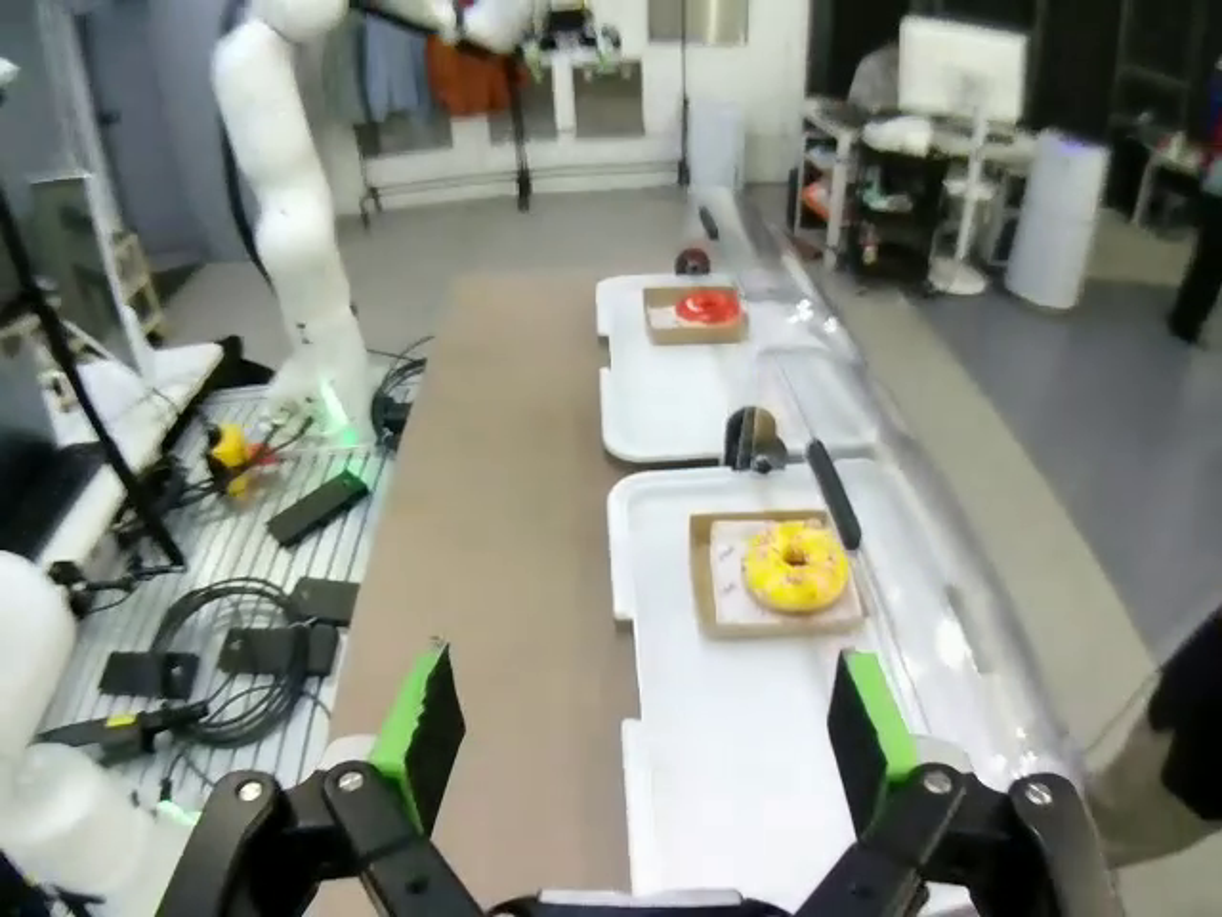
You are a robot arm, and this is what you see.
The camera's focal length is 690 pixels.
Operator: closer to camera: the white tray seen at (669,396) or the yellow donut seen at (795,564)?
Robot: the yellow donut
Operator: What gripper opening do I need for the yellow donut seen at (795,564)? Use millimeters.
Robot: 92 mm
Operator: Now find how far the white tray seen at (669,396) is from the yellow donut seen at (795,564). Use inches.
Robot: 12.0 in
